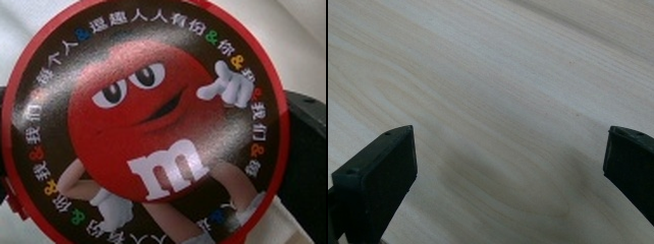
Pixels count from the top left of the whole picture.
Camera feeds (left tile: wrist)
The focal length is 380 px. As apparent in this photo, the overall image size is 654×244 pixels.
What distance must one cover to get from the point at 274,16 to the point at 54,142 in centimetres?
11.5

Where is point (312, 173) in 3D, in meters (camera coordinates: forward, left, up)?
(0.086, -0.032, -0.011)

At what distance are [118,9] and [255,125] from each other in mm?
38

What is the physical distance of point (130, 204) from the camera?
0.259 ft

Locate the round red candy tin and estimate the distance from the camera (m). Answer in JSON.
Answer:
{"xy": [144, 128], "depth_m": 0.080}

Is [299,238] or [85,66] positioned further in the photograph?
[299,238]

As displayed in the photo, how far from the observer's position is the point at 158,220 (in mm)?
80

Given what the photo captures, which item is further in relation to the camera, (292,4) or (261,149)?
(292,4)

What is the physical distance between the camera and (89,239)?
78 millimetres

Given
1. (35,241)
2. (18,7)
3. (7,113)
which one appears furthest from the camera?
(18,7)

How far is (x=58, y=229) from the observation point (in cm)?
7.7

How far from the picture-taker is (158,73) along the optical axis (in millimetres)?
80

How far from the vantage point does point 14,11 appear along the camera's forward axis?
0.151m

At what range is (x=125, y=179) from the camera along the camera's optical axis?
0.259 feet

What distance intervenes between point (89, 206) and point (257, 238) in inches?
3.15

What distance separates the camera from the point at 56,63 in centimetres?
7.8

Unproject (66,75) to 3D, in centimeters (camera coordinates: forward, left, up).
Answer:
(7.8, 2.0, 1.0)
